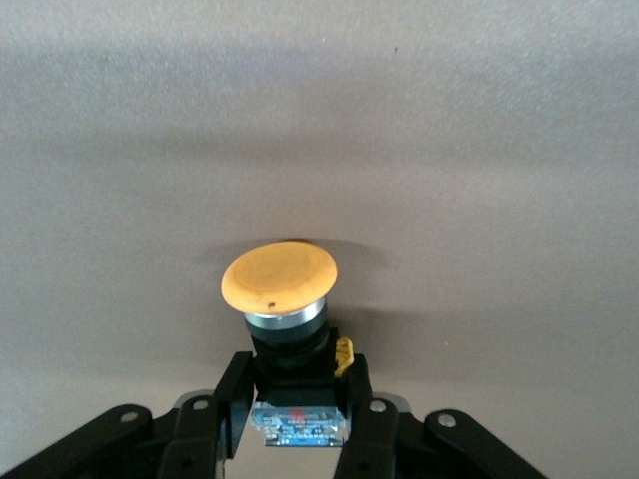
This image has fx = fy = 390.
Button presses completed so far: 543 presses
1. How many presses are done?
543 presses.
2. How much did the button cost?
Can't tell from the photo.
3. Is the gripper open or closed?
The gripper is open, with its jaws spread apart.
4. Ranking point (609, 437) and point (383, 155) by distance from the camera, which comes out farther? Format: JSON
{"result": "point (609, 437)"}
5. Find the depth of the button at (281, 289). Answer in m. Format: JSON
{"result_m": 0.12}
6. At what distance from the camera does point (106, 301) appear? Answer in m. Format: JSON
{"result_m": 0.17}
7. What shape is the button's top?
It is round, like a mushroom cap.
